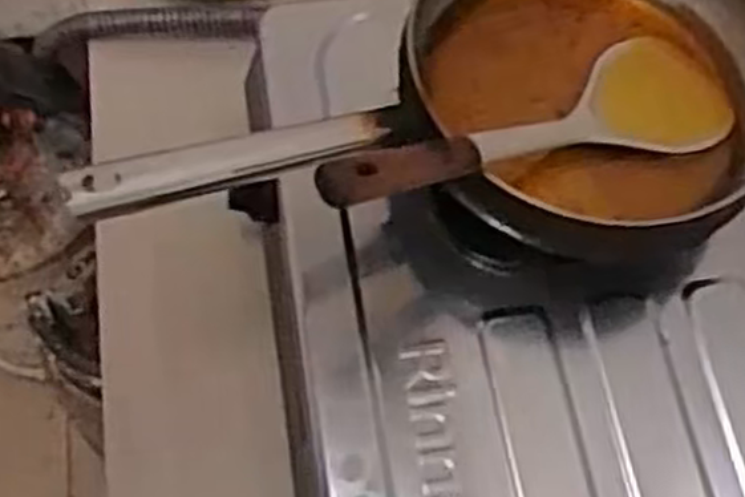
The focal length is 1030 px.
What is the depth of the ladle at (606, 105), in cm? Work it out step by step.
Opposite edges: (316, 168), (729, 102)
Real span ≈ 25.5 cm
Span in pixels = √((729 - 316)² + (168 - 102)²) = 418 px
Depth = focal length · real span / span in pixels = 1030 · 25.5 / 418 = 62.8 cm
